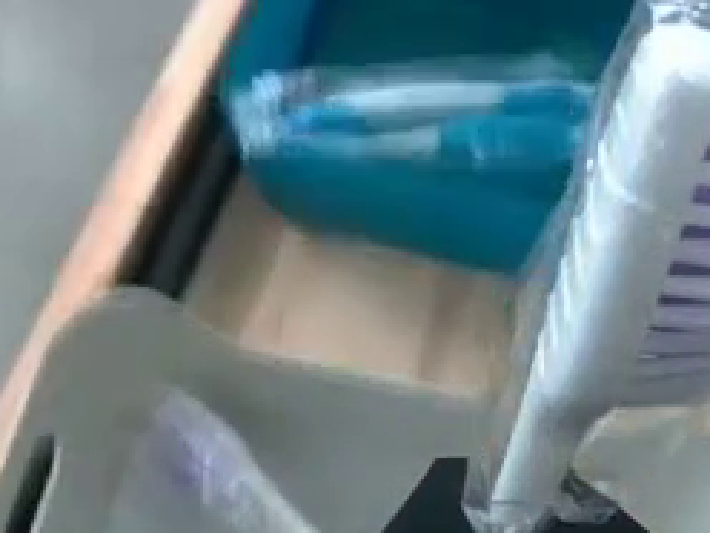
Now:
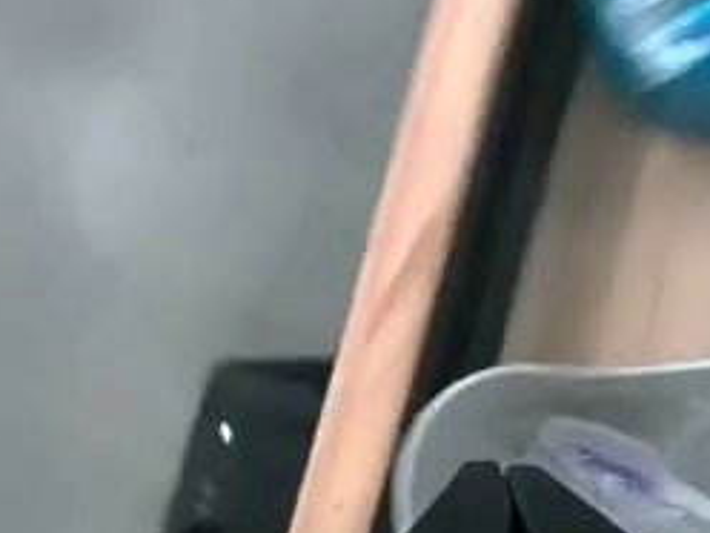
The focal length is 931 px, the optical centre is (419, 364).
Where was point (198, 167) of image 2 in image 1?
out of view
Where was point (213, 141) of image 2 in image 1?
out of view
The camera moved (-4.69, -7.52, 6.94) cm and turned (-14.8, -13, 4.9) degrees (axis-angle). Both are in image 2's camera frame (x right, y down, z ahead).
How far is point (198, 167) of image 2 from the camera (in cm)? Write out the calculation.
In image 1: out of view, so can't triangulate
Estimated depth ≈ 117.0 cm
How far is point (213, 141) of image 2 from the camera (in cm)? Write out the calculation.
In image 1: out of view, so can't triangulate
Estimated depth ≈ 116.8 cm
